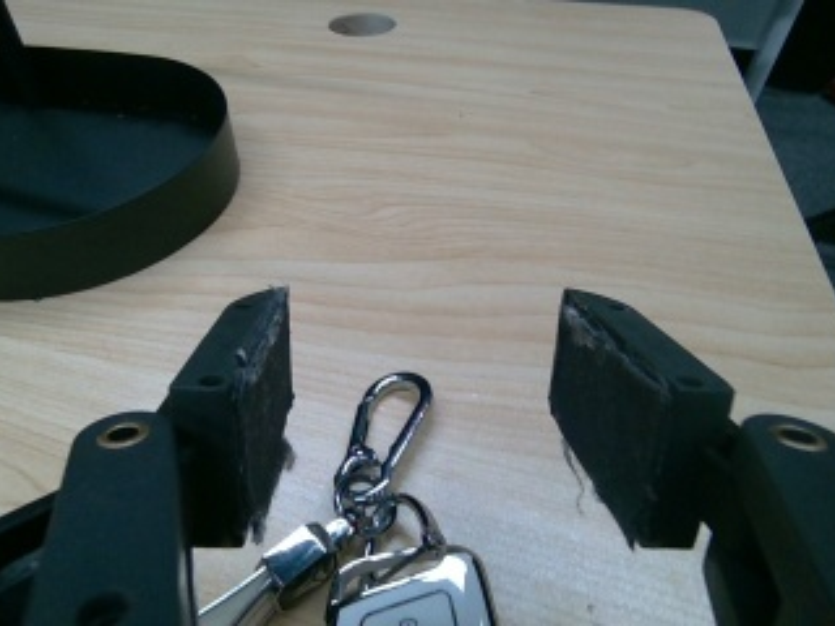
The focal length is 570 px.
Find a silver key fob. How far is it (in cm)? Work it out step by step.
Location: (442, 596)
Edges: (335, 585), (486, 585)
Size in pixels = 486 - 335 = 151 px
Real size ≈ 3.4 cm
Depth = focal length · real size / size in pixels = 570 · 3.4 / 151 = 12.8 cm
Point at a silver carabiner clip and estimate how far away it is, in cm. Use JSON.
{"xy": [364, 476], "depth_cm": 15.4}
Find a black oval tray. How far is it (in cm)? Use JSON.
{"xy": [11, 194], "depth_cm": 25.8}
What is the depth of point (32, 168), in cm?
27.4
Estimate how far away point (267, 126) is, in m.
0.304
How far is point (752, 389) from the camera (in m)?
0.176
